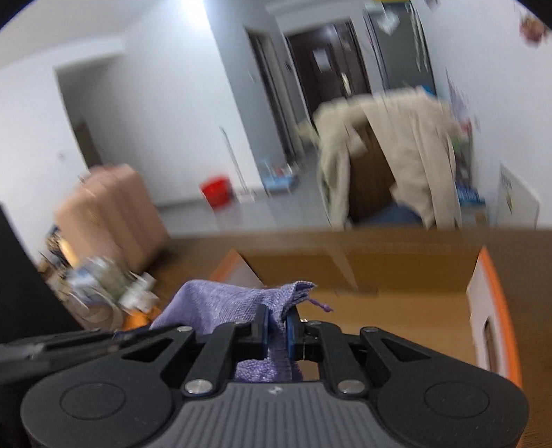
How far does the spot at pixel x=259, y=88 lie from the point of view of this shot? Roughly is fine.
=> 10 feet
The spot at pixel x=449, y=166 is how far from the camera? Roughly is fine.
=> 2 feet
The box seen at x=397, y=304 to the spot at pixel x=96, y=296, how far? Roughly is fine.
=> 2 feet
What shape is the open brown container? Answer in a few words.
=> rectangular
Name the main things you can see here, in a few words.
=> crumpled purple material, open box, chair, cream garment, black gripper
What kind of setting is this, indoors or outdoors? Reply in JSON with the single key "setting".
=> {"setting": "indoors"}
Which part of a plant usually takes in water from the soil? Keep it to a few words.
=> the roots
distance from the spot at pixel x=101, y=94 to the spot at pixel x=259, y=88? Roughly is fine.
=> 8 feet
